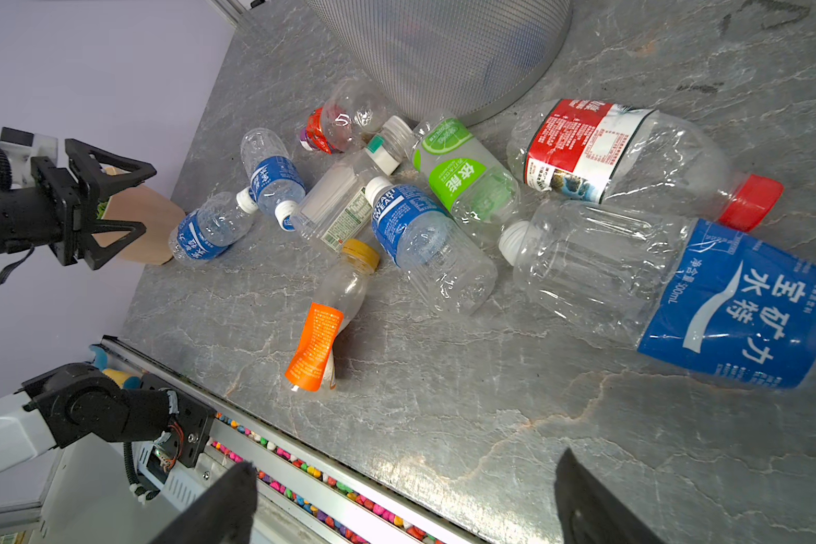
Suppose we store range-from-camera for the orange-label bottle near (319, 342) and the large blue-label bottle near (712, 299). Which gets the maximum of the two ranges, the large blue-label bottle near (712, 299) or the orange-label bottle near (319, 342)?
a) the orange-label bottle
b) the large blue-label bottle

a

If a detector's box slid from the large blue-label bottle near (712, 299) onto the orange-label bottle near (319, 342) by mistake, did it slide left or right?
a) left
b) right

a

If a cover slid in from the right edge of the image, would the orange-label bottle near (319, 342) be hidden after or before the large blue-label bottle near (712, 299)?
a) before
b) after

b

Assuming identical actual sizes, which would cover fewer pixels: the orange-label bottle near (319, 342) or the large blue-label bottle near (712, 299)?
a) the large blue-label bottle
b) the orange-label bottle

b

